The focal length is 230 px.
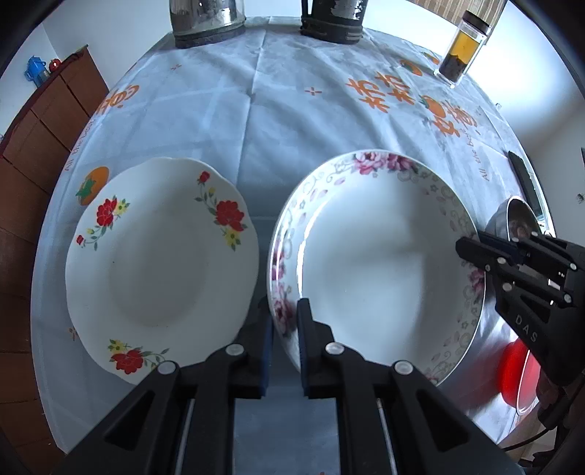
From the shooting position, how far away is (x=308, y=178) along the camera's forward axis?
5.06 inches

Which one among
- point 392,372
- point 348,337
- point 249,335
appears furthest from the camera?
point 348,337

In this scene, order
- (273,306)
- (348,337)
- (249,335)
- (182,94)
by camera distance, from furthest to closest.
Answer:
(182,94) > (348,337) > (273,306) > (249,335)

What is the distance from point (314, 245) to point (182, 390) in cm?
11.4

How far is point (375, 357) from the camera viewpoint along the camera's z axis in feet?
0.45

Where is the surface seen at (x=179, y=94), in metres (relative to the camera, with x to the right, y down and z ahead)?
(-0.145, -0.211, 0.224)

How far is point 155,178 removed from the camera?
6.30 inches

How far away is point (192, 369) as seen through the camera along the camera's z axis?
0.07m

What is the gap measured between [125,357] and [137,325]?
3.0cm

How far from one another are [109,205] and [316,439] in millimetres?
266

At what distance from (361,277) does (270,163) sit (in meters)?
0.13

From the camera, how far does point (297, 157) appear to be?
0.645ft

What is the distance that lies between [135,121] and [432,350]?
411mm

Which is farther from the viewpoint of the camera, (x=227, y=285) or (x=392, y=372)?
(x=227, y=285)

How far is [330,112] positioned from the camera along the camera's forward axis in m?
0.22

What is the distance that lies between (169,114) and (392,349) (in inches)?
13.27

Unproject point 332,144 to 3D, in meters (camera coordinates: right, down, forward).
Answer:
(0.047, -0.106, 0.204)

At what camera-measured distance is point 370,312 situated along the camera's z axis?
147 mm

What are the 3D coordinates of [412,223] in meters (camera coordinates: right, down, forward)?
(0.103, -0.021, 0.161)

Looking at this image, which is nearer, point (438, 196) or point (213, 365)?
point (213, 365)

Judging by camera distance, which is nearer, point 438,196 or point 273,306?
point 273,306

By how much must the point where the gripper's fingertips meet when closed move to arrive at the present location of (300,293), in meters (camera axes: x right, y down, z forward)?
(0.009, -0.007, 0.007)

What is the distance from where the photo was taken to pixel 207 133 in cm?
20.2

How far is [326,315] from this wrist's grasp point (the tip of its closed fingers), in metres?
0.03

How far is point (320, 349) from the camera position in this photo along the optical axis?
0.257 feet

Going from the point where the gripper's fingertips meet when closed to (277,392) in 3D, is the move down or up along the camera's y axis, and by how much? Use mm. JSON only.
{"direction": "down", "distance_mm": 71}

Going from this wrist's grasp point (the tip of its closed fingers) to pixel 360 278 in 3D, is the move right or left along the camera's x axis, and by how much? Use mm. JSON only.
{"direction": "right", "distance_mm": 52}
